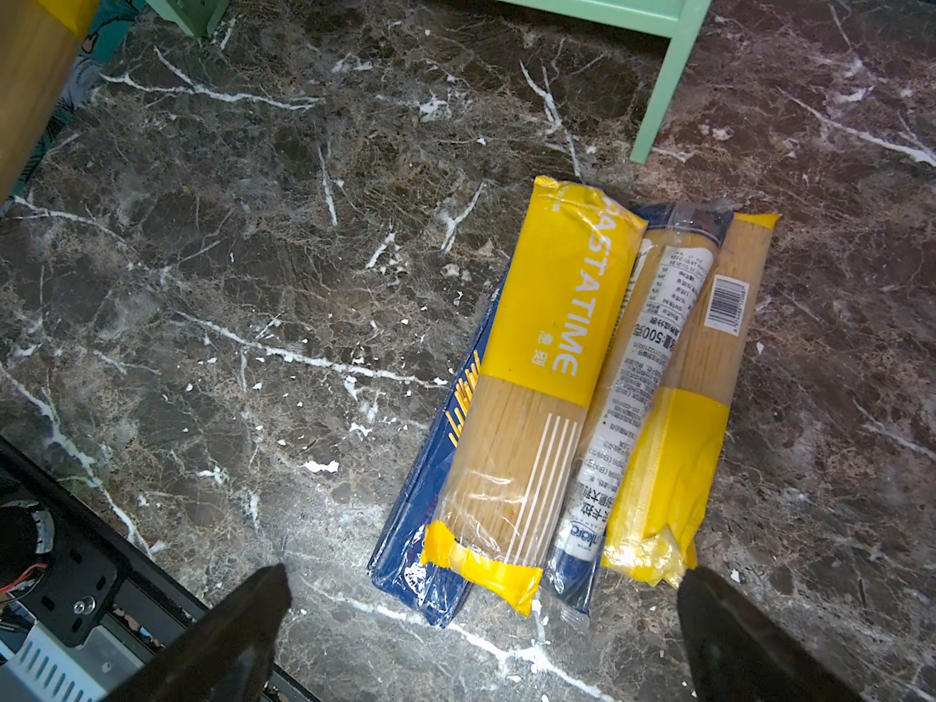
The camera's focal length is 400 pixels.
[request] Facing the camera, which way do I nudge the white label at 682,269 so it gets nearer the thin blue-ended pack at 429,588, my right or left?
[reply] right
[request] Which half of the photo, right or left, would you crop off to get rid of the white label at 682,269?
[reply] right
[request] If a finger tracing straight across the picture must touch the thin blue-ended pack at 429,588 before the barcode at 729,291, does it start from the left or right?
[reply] left
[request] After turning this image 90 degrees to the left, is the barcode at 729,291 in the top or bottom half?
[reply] top
